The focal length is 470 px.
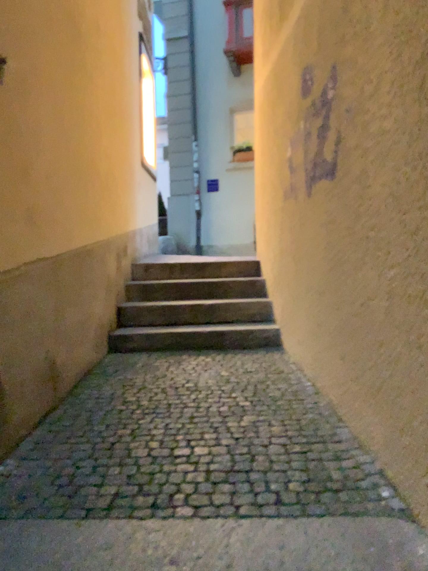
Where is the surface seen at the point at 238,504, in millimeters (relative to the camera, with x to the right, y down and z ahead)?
(81, 720, 1495)

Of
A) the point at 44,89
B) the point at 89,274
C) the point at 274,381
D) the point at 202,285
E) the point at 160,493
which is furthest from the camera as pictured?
the point at 202,285

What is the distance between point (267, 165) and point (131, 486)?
250 cm

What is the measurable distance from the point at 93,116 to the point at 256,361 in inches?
82.8

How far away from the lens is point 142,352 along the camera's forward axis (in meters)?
3.48

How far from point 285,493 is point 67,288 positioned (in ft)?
5.78

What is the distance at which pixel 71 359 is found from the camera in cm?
277

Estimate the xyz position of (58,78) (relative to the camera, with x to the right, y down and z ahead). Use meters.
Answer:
(-0.85, -1.10, 2.56)

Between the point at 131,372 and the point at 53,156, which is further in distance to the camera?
the point at 131,372

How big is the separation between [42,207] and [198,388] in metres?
1.29

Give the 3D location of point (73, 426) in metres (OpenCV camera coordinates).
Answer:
(-0.64, 0.67, 2.12)

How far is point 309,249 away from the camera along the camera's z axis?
93.6 inches

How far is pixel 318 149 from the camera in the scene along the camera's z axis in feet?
7.05

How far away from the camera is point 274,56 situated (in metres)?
3.21

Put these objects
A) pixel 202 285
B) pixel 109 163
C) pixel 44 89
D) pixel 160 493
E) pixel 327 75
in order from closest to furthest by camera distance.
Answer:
1. pixel 160 493
2. pixel 327 75
3. pixel 44 89
4. pixel 109 163
5. pixel 202 285

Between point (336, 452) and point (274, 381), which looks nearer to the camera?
point (336, 452)

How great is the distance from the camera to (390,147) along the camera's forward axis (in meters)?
1.38

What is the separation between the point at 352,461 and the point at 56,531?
1051mm

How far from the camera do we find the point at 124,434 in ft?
6.66

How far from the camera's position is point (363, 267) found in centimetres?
164

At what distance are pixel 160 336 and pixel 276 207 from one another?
4.30ft

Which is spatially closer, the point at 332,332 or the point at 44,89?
the point at 332,332

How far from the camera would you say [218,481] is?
1.63 metres
